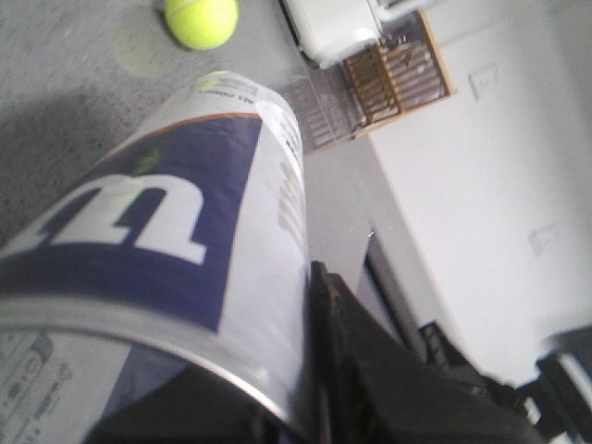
What's the as-the-crow-flies distance from the spot at (553, 358) to the spot at (8, 81)? Report lengths in cm.
About 42.4 cm.

Which is farther out, the spot at (8, 81) or the spot at (71, 291)?
The spot at (8, 81).

Check: the spot at (281, 340) nearer than 6 cm to camera? Reply YES or NO.
NO.

Work out how far the spot at (291, 418) is from the camera's viewpoint. Report lengths in cm.
About 7.5 cm.

How much deeper does the spot at (553, 358) sit in the image than the spot at (29, 165)? Report lengths in cm.
About 14.1 cm.

Estimate how far from the lens the spot at (13, 186) is. Report lengths in cm.
About 21.7 cm.

The spot at (13, 186) from the spot at (71, 291), distance? Report lengths in cm.
About 17.9 cm.

